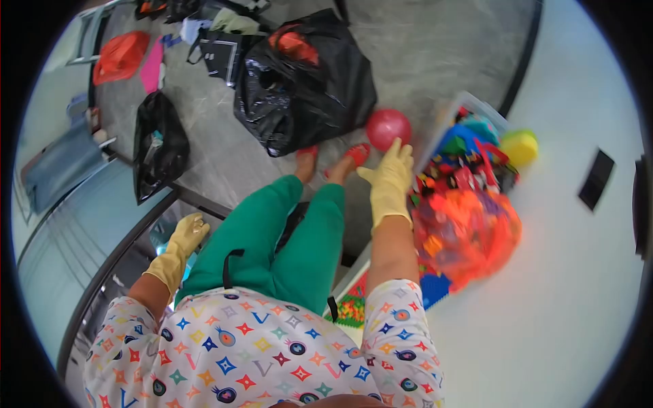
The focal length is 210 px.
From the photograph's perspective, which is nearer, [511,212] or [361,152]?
[511,212]

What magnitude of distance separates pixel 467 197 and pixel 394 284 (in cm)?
31.6

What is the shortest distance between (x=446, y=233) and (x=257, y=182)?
976mm

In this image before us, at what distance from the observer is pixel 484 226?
413 millimetres

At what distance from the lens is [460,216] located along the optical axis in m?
0.44

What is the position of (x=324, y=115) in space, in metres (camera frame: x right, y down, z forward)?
(-0.024, -0.330, 0.692)

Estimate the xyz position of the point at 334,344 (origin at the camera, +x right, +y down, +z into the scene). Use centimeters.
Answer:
(0.5, 16.9, 21.9)

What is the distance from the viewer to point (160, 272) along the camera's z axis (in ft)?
0.96

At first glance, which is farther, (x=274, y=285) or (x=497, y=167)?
(x=497, y=167)

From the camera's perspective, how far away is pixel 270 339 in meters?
0.19

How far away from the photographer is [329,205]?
27.46 inches

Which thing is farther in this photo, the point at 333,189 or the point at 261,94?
the point at 333,189

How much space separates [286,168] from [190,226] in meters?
0.64

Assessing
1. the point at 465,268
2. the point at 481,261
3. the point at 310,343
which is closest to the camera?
the point at 310,343

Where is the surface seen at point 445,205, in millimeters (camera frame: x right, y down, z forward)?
(287, -6, 467)

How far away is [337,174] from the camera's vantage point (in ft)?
2.84

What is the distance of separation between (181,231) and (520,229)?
943 millimetres

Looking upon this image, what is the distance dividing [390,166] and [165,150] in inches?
43.23

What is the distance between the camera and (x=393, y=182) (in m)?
0.47

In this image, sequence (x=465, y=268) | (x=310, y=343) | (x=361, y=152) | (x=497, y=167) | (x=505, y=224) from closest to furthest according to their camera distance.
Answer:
(x=310, y=343), (x=505, y=224), (x=465, y=268), (x=497, y=167), (x=361, y=152)

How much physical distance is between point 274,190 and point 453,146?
1.939ft

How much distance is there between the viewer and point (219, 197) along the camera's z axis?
1190 mm

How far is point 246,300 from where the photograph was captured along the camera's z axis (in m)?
0.23
